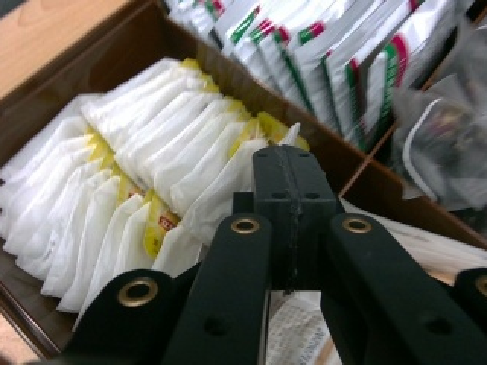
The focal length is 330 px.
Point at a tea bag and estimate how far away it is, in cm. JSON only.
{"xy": [101, 209], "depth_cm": 14.1}
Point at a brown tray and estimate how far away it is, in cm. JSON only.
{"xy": [137, 38], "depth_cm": 16.1}
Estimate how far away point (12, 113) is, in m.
0.136
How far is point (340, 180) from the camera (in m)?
0.155
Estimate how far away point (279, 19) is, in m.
0.156
